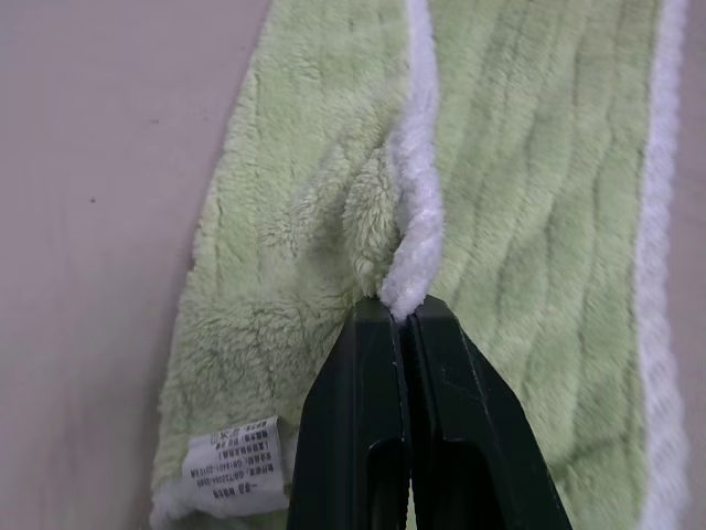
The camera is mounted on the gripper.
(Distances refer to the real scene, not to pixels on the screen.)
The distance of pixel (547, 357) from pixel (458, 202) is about 5 cm.
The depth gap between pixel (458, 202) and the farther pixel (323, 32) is 4 cm.
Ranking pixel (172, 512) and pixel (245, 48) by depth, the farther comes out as pixel (245, 48).
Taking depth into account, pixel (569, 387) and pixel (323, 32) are 15 cm apart.
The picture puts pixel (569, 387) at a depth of 11 cm.
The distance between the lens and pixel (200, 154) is 17 cm.
